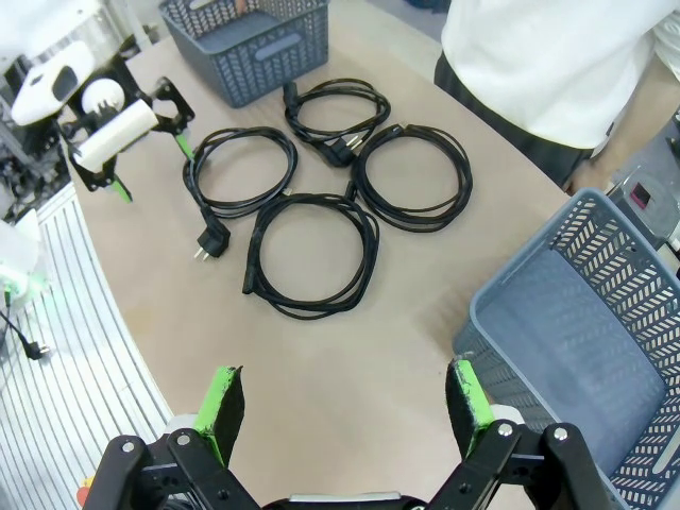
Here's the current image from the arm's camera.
- depth of the spot at 104,351: 577 millimeters.
- depth of the spot at 148,86: 643 millimeters.
- depth of the spot at 60,111: 261 millimeters.
